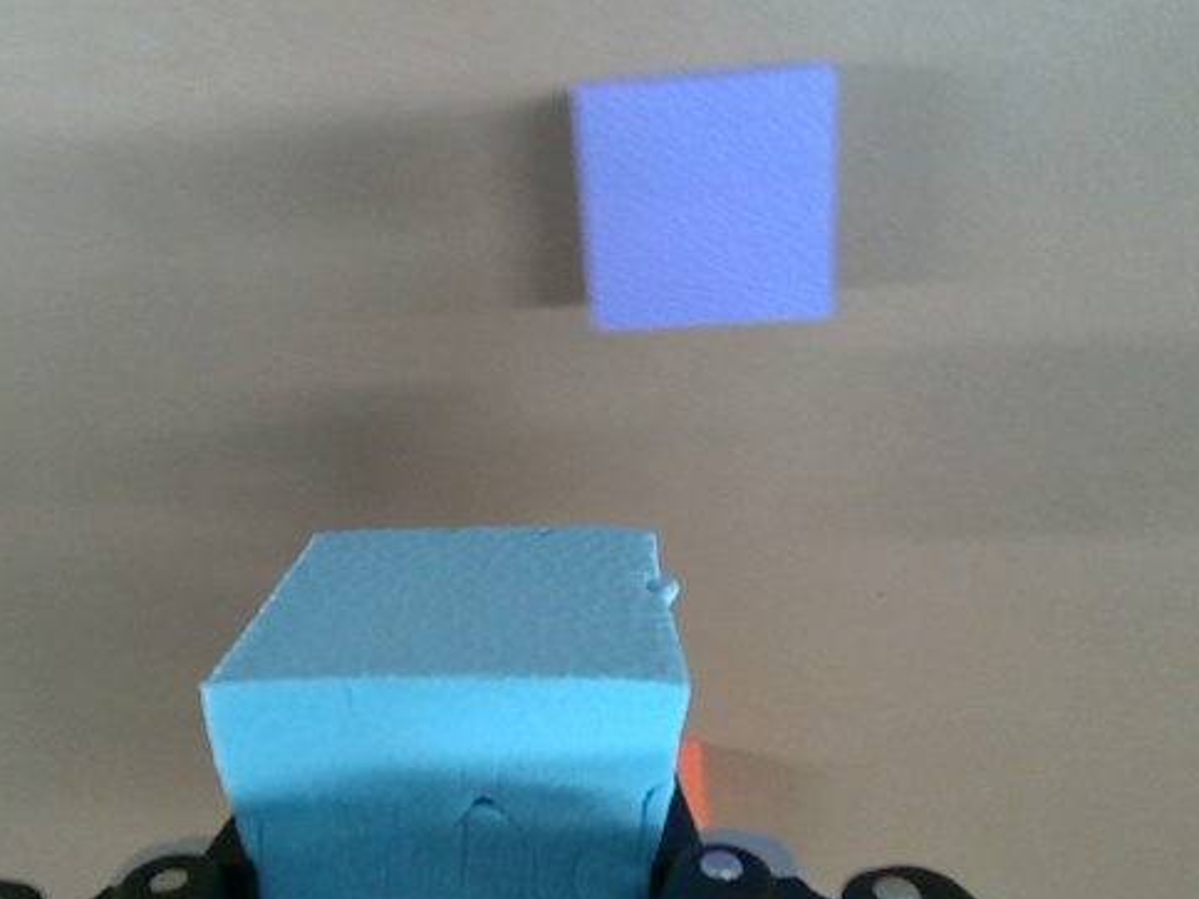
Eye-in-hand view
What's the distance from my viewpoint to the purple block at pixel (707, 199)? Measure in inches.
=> 8.6 in
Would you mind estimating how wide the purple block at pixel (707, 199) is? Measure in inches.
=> 2.3 in
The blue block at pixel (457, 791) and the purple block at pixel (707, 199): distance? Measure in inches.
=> 6.0 in
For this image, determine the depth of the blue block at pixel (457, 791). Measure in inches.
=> 4.5 in
